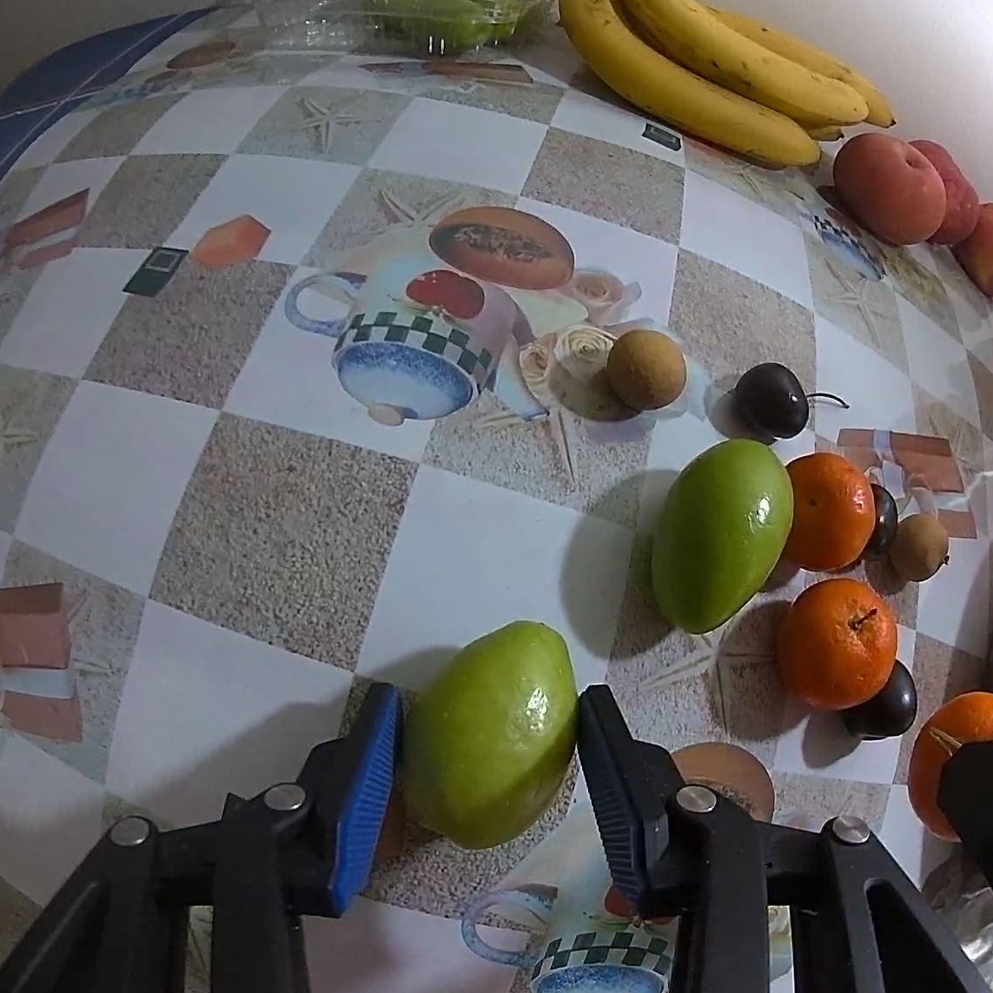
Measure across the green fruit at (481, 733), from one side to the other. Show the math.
Physical span ≈ 3.7 cm
Edges: (403, 731), (575, 737)
Apparent span = √((575 − 403)² + (737 − 731)²) = 172 px
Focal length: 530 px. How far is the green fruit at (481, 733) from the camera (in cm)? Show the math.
Depth = focal length × physical span / apparent span = 530 × 3.7 / 172 = 11.4 cm
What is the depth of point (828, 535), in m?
0.14
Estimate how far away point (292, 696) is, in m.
0.14
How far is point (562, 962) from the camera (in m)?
0.12
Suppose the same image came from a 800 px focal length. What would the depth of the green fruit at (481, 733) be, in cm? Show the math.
Depth = focal length × physical span / apparent span = 800 × 3.7 / 172 = 17.2 cm
